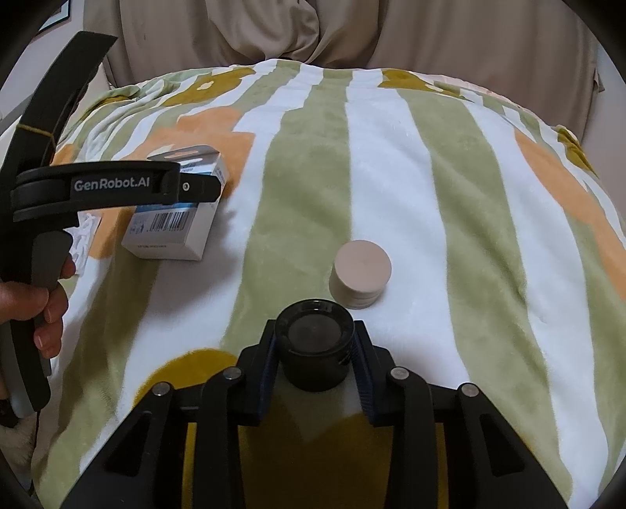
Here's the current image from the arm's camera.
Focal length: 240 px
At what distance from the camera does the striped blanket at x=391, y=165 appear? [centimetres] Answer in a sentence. The distance between the lens and the striped blanket at x=391, y=165 is 17.1 cm.
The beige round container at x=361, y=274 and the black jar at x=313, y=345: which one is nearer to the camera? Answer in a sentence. In this photo, of the beige round container at x=361, y=274 and the black jar at x=313, y=345, the one closer to the camera is the black jar.
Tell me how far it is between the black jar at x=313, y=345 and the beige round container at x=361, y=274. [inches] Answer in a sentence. Measured point to point, the black jar at x=313, y=345 and the beige round container at x=361, y=274 are 2.0 in apart.
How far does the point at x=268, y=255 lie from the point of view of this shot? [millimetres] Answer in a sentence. The point at x=268, y=255 is at a depth of 158 mm.
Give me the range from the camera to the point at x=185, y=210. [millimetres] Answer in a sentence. The point at x=185, y=210 appears at a camera distance of 143 mm.
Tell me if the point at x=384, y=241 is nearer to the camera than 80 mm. nope
